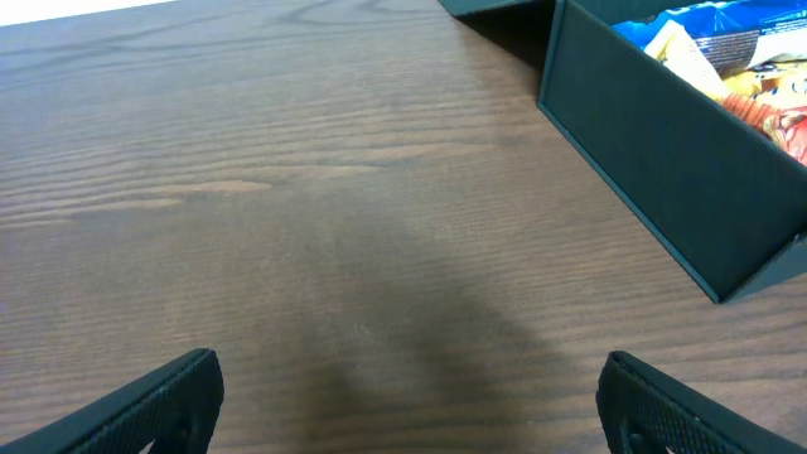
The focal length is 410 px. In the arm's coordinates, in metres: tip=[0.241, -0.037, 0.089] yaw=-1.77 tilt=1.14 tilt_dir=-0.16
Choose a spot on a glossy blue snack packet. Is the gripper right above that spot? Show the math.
Glossy blue snack packet: pixel (747, 32)
Spot straight below the gripper: below the image
Gap right in the image: about 0.202 m
Gap up in the image: about 0.215 m
Image right, in the arm's axes = (cos(yaw), sin(yaw)) = (cos(-1.77), sin(-1.77)) = (-0.198, -0.980)
Image up, in the arm's axes = (-sin(yaw), cos(yaw)) = (0.980, -0.198)
Move = gap right * image right + gap up * image up = 0.202 * (-0.198, -0.980) + 0.215 * (0.980, -0.198) = (0.171, -0.241) m
Goal = tip + move = (0.241, -0.037) + (0.171, -0.241) = (0.412, -0.278) m
Length of the move = sqrt(0.171^2 + (-0.241)^2) = 0.296 m
Lined up (within 0.02 m)? 0.296 >= 0.02, so no
